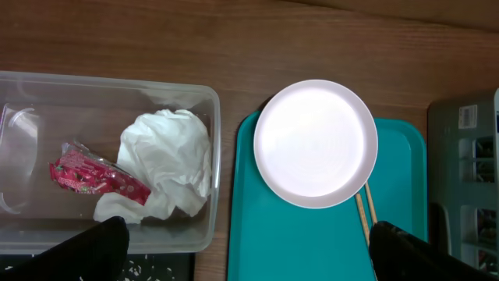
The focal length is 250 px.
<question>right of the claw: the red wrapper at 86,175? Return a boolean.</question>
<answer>false</answer>
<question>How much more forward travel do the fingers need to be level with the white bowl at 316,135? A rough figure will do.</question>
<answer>The along-axis distance from the fingertips to the white bowl at 316,135 works out to 28 cm.</answer>
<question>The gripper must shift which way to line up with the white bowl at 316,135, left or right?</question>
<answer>Relative to my fingers, the white bowl at 316,135 is on my right.</answer>
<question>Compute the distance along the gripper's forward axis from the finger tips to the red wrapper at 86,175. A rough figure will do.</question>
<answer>Along the gripper's pointing direction, the red wrapper at 86,175 lies ahead of the fingertips by 20 cm.</answer>
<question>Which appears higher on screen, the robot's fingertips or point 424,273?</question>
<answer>The robot's fingertips are higher in the camera image.</answer>
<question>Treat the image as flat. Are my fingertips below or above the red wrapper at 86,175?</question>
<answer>The fingertips appear below the red wrapper at 86,175 in the image.</answer>
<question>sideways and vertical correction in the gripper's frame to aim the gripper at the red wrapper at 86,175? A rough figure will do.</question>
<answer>To line the gripper up with the red wrapper at 86,175 in its own frame, it should move 21 cm left and 11 cm down.</answer>
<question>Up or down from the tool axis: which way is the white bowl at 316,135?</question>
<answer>In gripper coordinates, pointing straight at the white bowl at 316,135 requires the gripper to move down.</answer>
